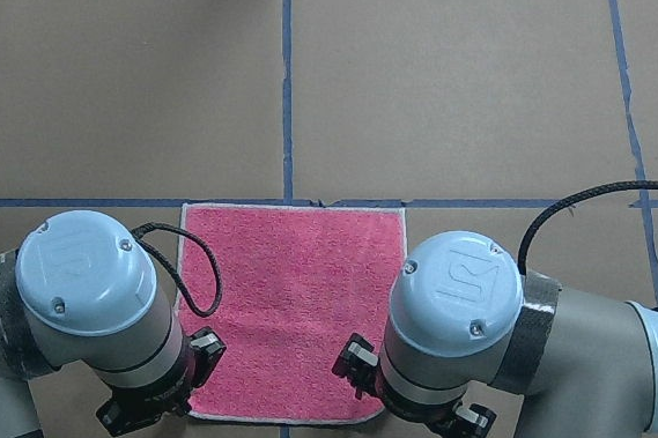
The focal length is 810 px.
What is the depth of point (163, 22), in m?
0.983
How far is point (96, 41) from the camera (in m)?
0.974
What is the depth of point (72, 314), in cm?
47.9
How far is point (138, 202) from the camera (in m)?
0.898
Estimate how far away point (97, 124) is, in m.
0.933
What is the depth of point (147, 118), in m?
0.935
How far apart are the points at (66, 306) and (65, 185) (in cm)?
46.3
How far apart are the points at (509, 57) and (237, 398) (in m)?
0.526
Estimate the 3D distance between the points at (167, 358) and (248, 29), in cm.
53.4
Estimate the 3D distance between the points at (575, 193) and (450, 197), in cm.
14.1
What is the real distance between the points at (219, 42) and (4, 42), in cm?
25.7
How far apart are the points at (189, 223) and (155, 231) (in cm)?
3.8
